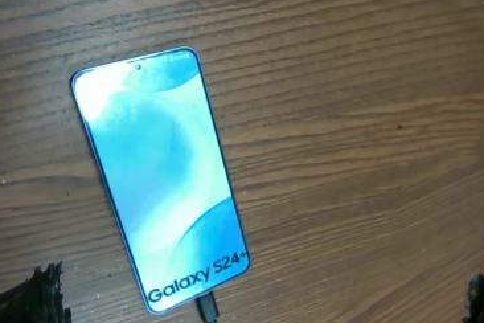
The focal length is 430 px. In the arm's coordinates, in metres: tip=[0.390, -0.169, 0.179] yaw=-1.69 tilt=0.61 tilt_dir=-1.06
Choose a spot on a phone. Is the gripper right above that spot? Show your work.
Phone: at (140, 95)
Going straight down, the gripper lands at: (116, 174)
Error right in the image: about 0.015 m
Error up in the image: about 0.046 m
Image right, in the arm's axes = (cos(yaw), sin(yaw)) = (cos(-1.69), sin(-1.69)) = (-0.119, -0.993)
Image up, in the arm's axes = (-sin(yaw), cos(yaw)) = (0.993, -0.119)
Move = error right * image right + error up * image up = 0.015 * (-0.119, -0.993) + 0.046 * (0.993, -0.119) = (0.044, -0.020) m
Goal = tip + move = (0.390, -0.169) + (0.044, -0.020) = (0.434, -0.189) m
Distance to move = sqrt(0.044^2 + (-0.020)^2) = 0.048 m
Lined up (within 0.02 m)? 0.048 >= 0.02, so no
